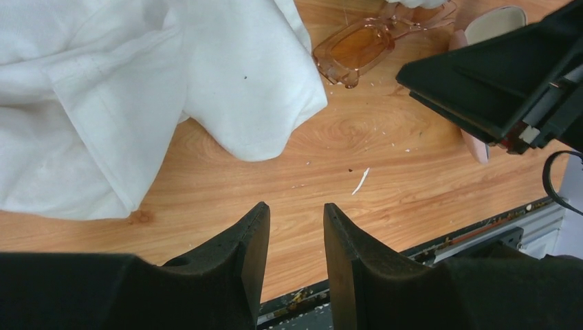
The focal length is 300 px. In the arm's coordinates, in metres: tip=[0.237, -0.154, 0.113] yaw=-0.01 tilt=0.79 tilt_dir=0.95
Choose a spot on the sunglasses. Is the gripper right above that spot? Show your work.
Sunglasses: at (358, 45)
Where the gripper would land: (229, 161)
Offset right in the picture ≈ 0.121 m
Offset up in the picture ≈ 0.098 m
Picture right, in the arm's axes = (cos(yaw), sin(yaw)) = (cos(-0.01), sin(-0.01)) = (1.000, -0.010)
Picture up, in the arm's axes = (-sin(yaw), cos(yaw)) = (0.010, 1.000)
Move = offset right × picture right + offset up × picture up = 0.121 × (1.000, -0.010) + 0.098 × (0.010, 1.000) = (0.122, 0.097) m
Goal = tip + move = (0.237, -0.154) + (0.122, 0.097) = (0.359, -0.057) m
Distance to move = √(0.122² + 0.097²) = 0.156 m
Lined up (within 0.02 m)? 0.156 ≥ 0.02, so no
